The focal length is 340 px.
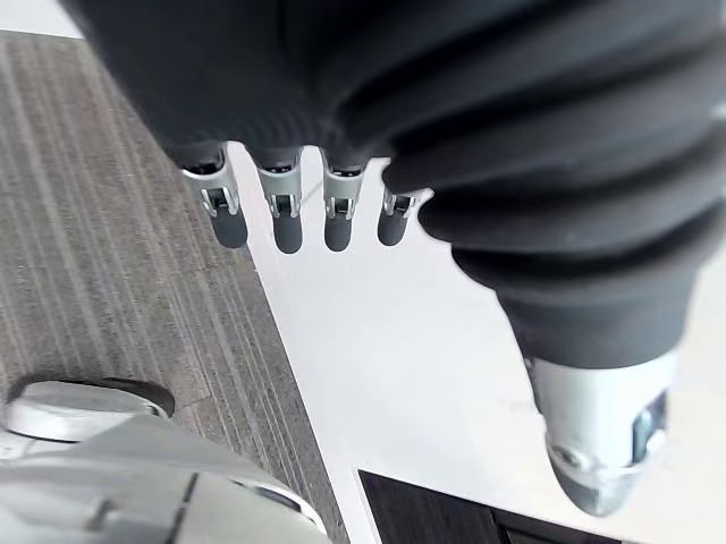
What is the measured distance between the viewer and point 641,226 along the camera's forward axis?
0.158 feet

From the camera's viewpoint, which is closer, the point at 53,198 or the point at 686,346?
the point at 686,346

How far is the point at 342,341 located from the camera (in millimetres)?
599

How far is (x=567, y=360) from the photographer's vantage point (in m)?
0.066

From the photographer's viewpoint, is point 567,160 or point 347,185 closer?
point 567,160

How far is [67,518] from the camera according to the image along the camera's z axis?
0.127m

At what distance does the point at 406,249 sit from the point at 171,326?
0.420 m

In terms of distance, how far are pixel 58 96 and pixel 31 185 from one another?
152 millimetres

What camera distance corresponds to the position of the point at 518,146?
46mm

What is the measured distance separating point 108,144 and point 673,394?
0.776 m

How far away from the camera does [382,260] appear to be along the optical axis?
1.501 ft

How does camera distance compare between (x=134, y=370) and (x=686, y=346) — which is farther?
(x=134, y=370)

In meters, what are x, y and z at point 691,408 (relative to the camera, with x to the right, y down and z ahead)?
(0.216, 0.086, 0.232)

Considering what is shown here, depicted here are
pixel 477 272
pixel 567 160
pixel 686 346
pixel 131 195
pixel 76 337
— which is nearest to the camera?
pixel 567 160

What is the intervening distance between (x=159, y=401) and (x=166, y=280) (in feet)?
0.632

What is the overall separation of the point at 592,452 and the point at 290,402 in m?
0.656

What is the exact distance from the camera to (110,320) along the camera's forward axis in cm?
52.5

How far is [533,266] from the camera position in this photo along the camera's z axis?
0.061 meters

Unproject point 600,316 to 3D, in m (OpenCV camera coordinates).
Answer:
(0.040, 0.006, 0.061)

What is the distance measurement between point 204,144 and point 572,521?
0.436m

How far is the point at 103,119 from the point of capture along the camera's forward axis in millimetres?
564

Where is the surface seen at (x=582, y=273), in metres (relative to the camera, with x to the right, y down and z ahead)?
(0.035, -0.001, 0.057)

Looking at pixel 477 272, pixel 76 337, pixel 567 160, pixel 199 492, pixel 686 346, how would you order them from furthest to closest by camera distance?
1. pixel 76 337
2. pixel 686 346
3. pixel 199 492
4. pixel 477 272
5. pixel 567 160
